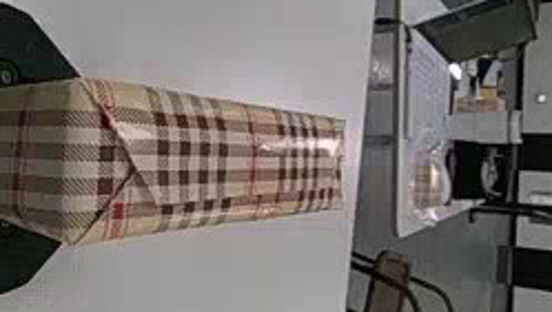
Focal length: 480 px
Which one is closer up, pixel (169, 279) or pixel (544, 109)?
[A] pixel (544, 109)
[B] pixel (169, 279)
B
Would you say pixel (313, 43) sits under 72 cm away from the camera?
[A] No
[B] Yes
B
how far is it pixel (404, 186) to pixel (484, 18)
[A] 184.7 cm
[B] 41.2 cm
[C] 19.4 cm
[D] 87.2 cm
B
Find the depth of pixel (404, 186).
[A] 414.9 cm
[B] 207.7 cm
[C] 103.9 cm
C
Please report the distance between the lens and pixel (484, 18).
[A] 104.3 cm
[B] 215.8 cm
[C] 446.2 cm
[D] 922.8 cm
A
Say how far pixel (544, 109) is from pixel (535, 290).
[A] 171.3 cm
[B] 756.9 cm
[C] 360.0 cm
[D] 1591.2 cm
C
